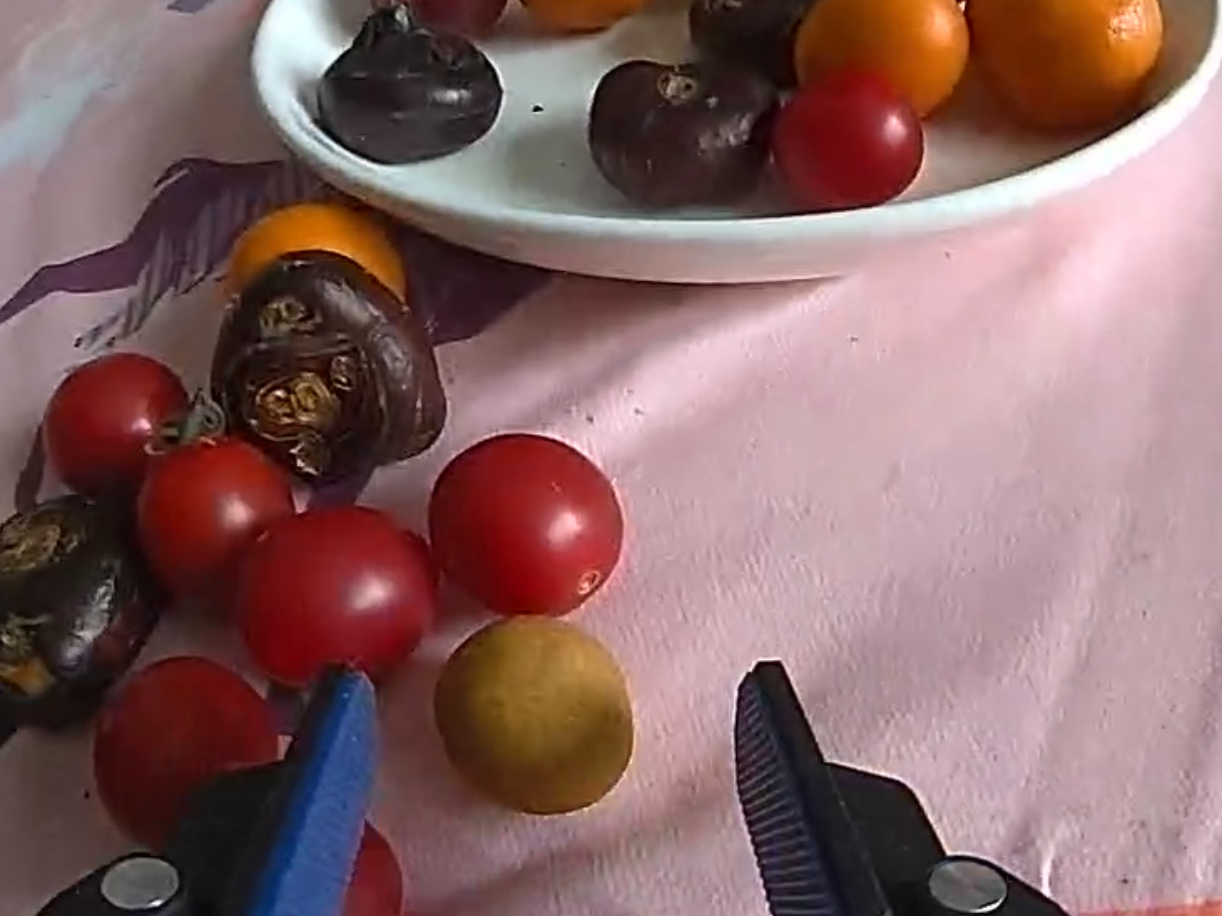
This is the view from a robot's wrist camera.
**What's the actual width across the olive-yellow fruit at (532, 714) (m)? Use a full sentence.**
To grasp the olive-yellow fruit at (532, 714), the gripper must open about 0.026 metres.

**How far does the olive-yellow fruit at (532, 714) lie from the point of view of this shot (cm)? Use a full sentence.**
The distance between the lens and the olive-yellow fruit at (532, 714) is 13.4 centimetres.

